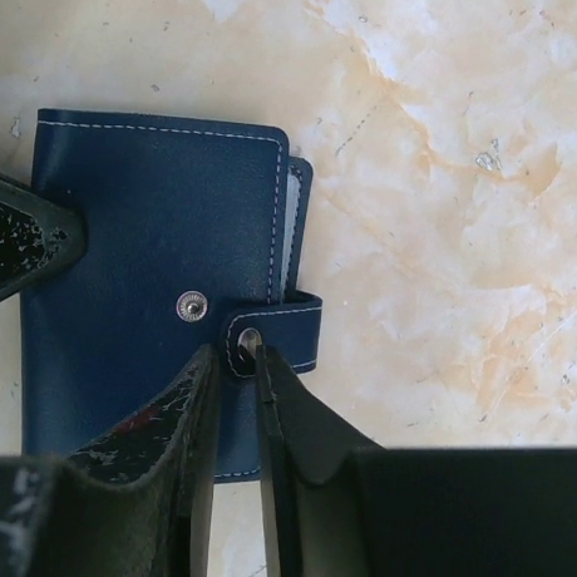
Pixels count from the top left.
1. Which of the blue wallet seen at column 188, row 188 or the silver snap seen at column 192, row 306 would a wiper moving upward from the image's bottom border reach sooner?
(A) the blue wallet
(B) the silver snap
(B) the silver snap
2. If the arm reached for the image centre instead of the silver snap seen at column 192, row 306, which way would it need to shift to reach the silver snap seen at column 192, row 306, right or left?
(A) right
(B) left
(B) left
